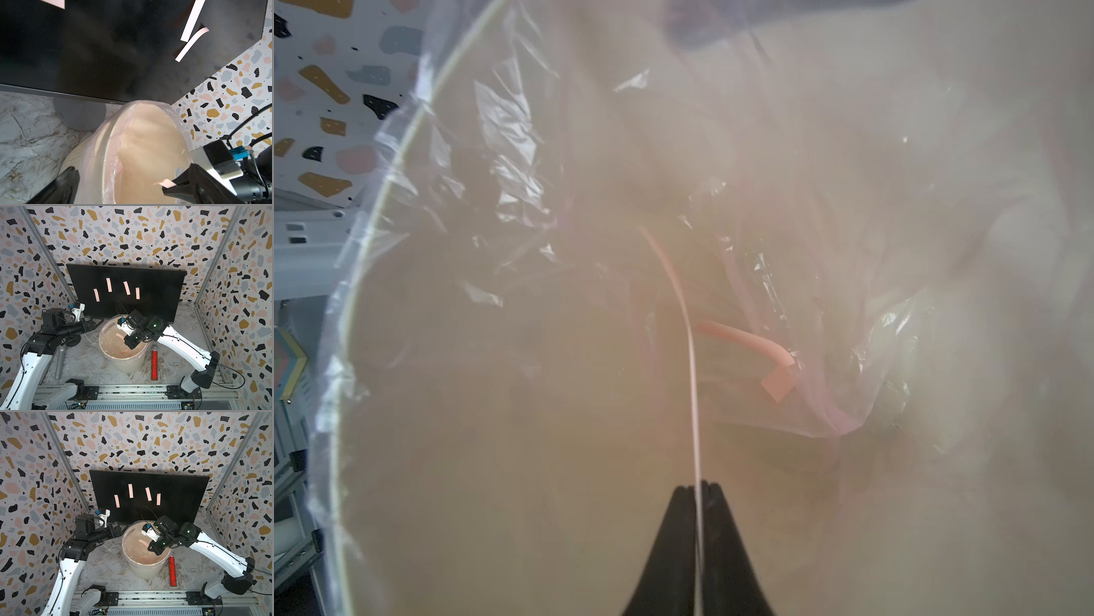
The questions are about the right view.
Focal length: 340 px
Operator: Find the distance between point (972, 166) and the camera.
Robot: 4.8 inches
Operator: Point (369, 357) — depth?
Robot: 4.2 inches
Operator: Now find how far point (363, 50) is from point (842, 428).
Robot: 27.1 inches
